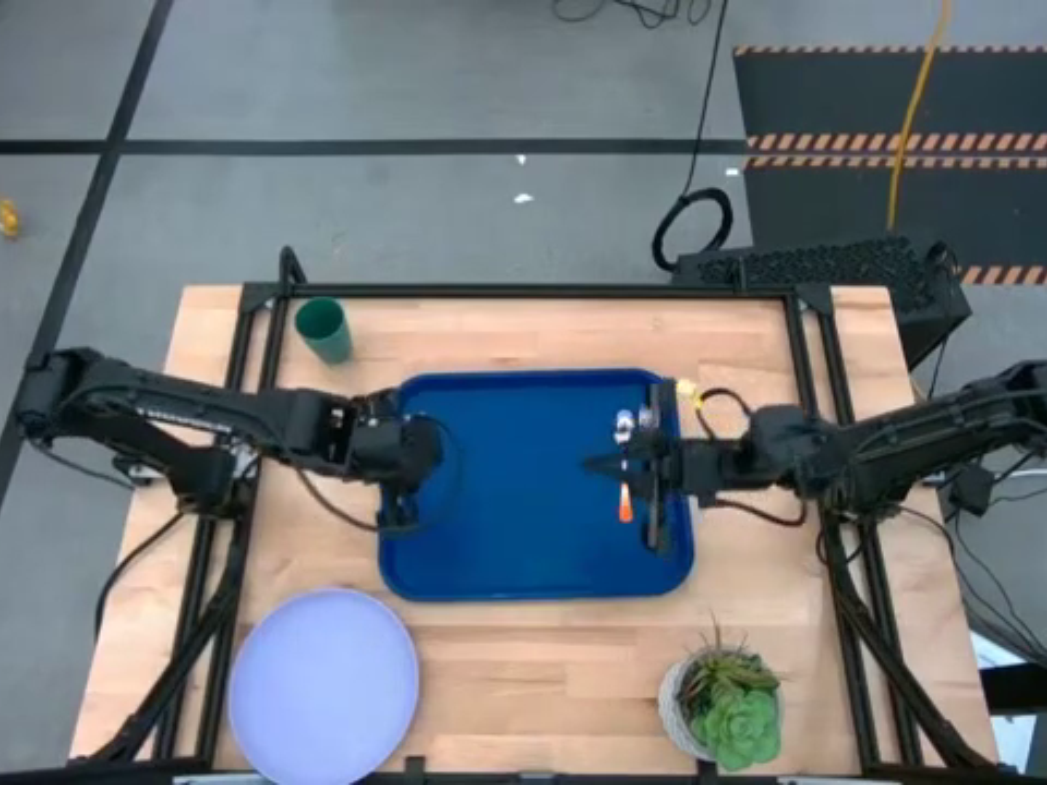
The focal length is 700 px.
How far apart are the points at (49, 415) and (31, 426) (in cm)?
1.7
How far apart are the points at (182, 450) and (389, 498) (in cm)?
26.7
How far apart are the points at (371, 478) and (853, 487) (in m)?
0.61
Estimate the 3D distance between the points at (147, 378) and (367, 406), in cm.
26.7
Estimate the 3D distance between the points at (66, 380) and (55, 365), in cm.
1.8
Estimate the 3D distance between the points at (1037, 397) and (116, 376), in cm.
90.3
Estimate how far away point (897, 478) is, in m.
0.86
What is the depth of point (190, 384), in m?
0.68
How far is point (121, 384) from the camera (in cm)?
65.7
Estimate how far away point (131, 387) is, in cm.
66.0
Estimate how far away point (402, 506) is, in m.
0.82
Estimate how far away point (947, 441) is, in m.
0.80
